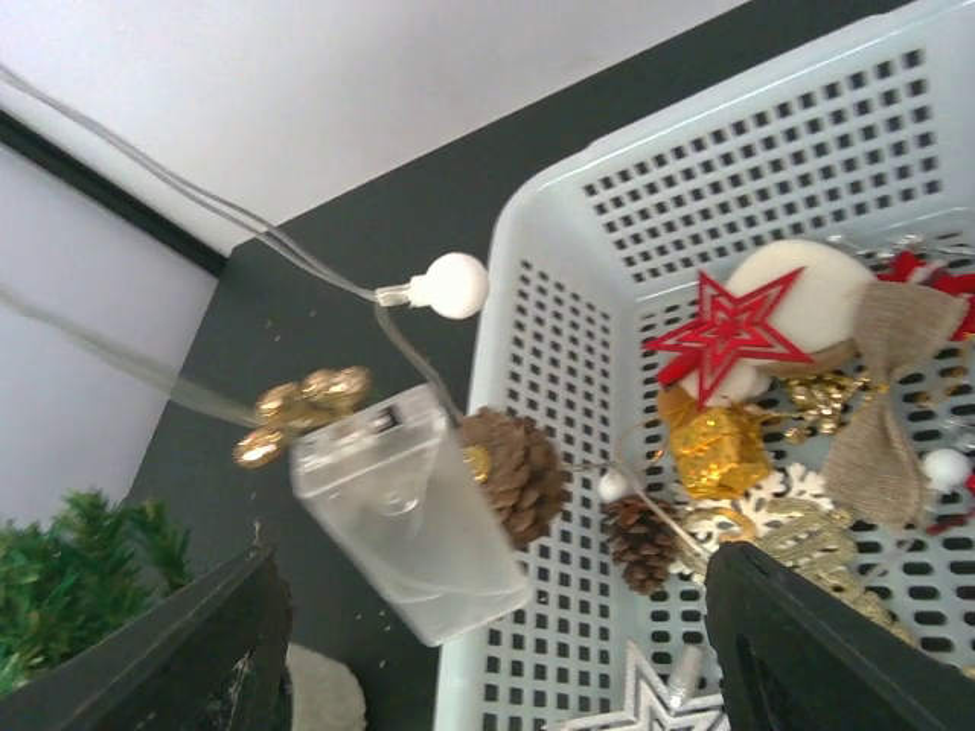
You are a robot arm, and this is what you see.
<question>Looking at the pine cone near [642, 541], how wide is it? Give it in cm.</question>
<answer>3.1 centimetres</answer>
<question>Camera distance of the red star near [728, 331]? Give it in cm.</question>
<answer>31.5 centimetres</answer>
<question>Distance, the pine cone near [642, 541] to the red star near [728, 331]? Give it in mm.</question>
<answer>120 millimetres</answer>
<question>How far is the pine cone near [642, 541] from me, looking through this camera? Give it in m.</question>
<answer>0.287 metres</answer>
